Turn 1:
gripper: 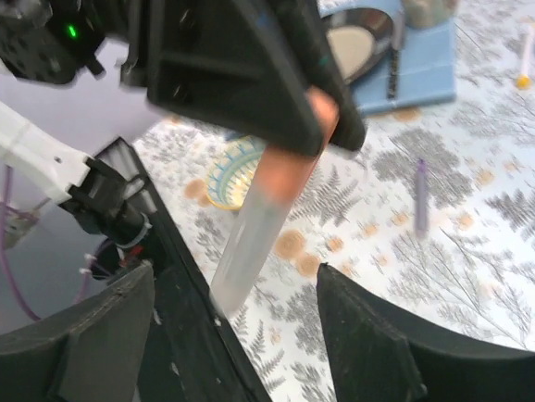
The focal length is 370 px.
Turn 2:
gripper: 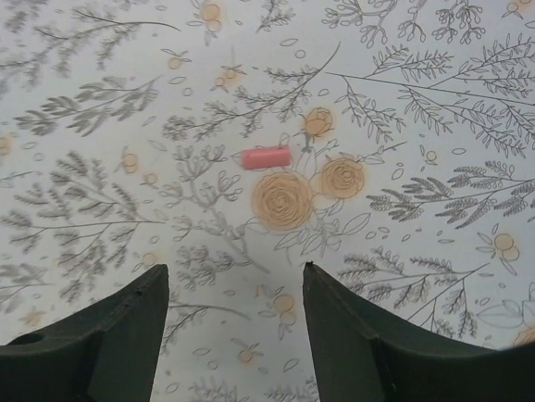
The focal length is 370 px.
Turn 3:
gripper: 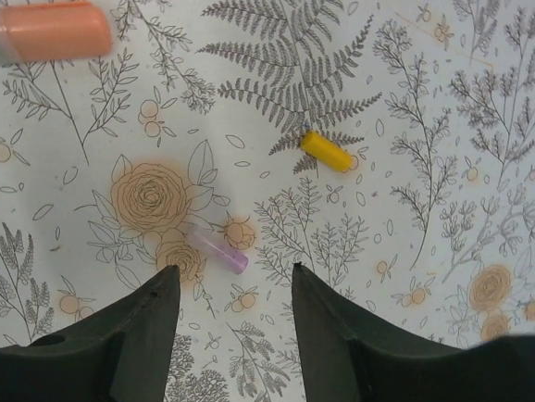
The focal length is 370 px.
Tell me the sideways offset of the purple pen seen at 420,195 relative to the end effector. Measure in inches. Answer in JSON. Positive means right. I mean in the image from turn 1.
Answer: {"right_in": 8.0}
